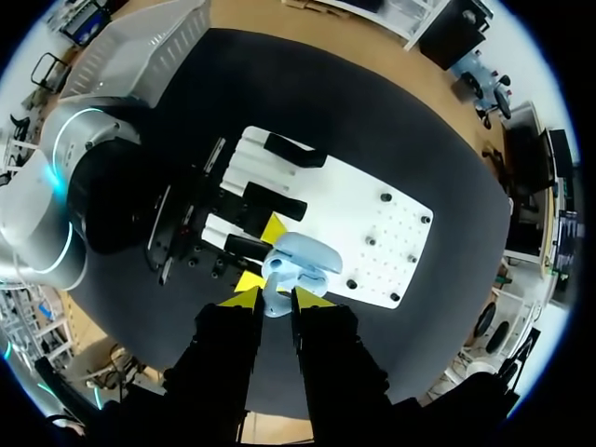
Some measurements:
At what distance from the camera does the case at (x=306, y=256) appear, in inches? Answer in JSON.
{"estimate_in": 4.8}
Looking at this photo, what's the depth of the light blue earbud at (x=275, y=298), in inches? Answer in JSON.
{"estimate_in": 3.9}
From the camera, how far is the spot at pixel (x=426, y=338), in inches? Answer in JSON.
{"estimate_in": 10.2}
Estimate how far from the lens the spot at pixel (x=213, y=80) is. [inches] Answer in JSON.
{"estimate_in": 8.9}
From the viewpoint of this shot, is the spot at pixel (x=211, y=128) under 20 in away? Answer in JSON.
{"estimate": true}
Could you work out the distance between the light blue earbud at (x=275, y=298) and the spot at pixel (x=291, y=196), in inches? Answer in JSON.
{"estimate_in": 5.9}
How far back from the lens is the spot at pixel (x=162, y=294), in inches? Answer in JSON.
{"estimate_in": 9.3}
